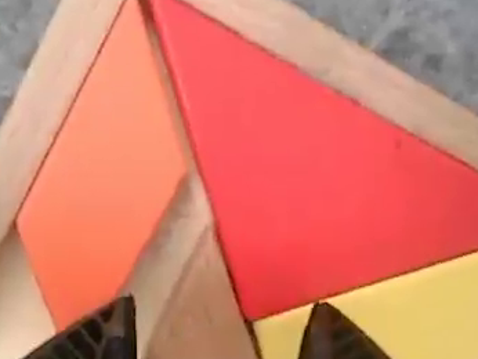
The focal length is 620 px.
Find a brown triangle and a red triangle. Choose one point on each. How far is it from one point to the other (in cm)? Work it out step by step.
Brown triangle: at (201, 356), depth ~ 13.2 cm
Red triangle: at (333, 202), depth ~ 12.5 cm
Gap across the image ~ 4.2 cm
Depth gap = 13.2 - 12.5 = 0.7 cm
Straight-line distance = sqrt(gap across the image**2 + depth gap**2) = sqrt(4.2**2 + 0.7**2) = 4.3 cm
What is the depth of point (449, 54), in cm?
13.0
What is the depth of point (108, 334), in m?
0.11
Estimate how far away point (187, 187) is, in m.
0.13
